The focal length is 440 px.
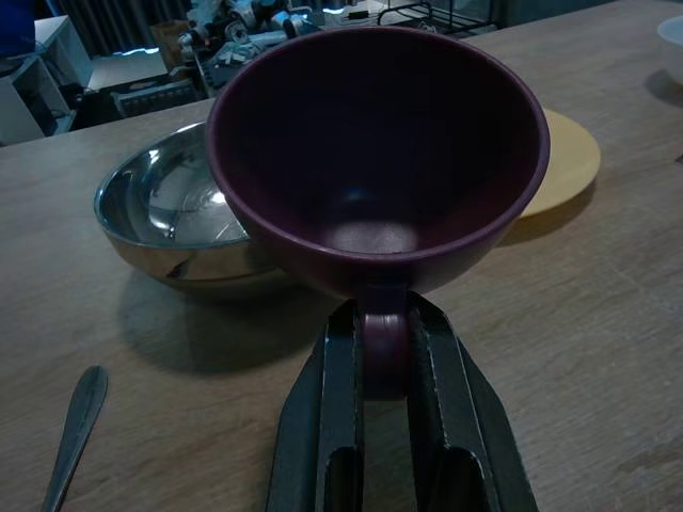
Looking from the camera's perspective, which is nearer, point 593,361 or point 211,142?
point 211,142

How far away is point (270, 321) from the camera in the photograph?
0.771 ft

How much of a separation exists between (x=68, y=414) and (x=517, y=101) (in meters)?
0.231

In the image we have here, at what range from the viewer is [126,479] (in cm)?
17.8

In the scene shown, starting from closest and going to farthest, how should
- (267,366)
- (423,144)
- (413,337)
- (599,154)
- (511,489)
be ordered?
(511,489)
(413,337)
(423,144)
(267,366)
(599,154)

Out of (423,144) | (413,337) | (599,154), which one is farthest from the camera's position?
(599,154)

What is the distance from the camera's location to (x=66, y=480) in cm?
18.1

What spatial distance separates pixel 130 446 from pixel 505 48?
23.51 inches

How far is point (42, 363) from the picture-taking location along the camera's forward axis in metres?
0.236

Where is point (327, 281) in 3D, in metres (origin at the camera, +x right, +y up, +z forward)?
(-0.004, -0.006, 0.102)

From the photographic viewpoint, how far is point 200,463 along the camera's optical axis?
7.02 inches

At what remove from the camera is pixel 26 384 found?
8.87 inches

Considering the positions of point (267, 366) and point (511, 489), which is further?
point (267, 366)

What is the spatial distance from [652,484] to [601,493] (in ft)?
0.059

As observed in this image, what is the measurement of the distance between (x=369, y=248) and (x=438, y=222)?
26mm

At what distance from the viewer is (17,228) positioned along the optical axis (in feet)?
1.180

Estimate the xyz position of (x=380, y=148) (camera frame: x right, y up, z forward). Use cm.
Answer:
(1.2, 3.9, 15.8)

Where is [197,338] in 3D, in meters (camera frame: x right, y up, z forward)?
(-0.079, -0.044, 0.233)

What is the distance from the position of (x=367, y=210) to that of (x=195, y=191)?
151 millimetres

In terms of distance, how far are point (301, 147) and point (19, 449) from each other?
0.187 meters

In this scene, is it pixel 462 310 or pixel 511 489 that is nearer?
pixel 511 489

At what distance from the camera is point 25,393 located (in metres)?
0.221

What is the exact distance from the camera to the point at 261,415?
19.2 cm
